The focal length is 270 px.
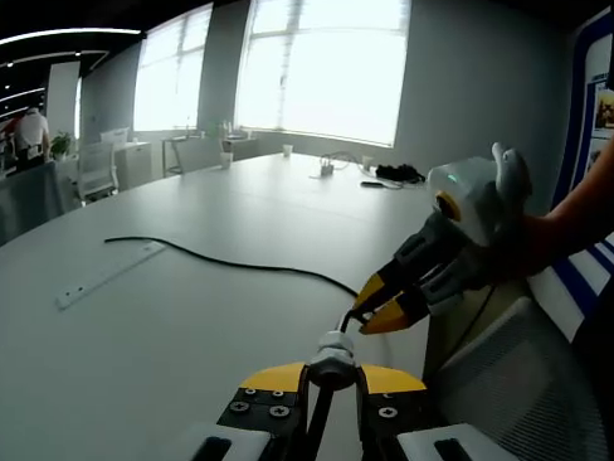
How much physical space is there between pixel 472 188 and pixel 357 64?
2.593m

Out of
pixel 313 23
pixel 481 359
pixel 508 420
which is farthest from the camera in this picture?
pixel 313 23

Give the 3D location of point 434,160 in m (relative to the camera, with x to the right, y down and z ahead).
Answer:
(1.109, -0.633, 2.101)

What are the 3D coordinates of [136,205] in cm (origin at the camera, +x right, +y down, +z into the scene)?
(-61.8, -9.6, 81.9)

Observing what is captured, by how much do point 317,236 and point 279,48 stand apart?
108.54 inches

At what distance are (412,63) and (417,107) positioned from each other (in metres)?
0.429

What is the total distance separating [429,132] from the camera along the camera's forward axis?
2.040m

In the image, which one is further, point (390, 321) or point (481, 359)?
point (481, 359)

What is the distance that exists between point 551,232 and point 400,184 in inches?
52.52

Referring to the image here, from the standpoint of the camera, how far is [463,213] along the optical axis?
171mm

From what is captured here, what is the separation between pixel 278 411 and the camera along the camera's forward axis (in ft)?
0.236

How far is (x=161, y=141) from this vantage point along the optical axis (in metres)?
3.057

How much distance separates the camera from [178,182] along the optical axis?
1.130 metres

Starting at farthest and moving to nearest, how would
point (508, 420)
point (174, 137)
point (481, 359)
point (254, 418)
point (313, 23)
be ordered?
point (174, 137), point (313, 23), point (481, 359), point (508, 420), point (254, 418)

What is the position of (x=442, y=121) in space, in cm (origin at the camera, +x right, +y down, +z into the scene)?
(113.8, -96.2, 195.0)

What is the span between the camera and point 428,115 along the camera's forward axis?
78.53 inches

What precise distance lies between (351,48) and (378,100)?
0.619 metres

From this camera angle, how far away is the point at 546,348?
162mm

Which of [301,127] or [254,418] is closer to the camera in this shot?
[254,418]

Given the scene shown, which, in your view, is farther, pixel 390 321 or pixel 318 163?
pixel 318 163

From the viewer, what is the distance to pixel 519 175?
5.46 inches

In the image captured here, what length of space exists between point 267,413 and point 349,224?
73.0 centimetres

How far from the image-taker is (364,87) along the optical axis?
2246 mm
